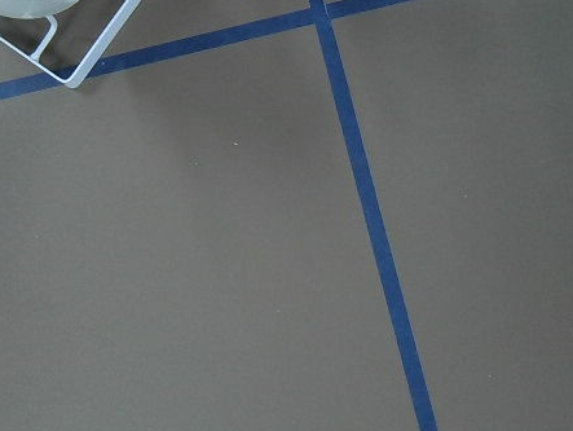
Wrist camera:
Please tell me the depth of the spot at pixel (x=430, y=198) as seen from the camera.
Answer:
approximately 14.1 inches
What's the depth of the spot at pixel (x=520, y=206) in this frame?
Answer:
approximately 14.2 inches
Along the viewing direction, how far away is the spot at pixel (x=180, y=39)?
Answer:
approximately 14.0 inches
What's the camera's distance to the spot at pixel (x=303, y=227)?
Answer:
approximately 14.0 inches
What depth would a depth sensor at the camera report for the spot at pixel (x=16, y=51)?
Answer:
approximately 13.9 inches
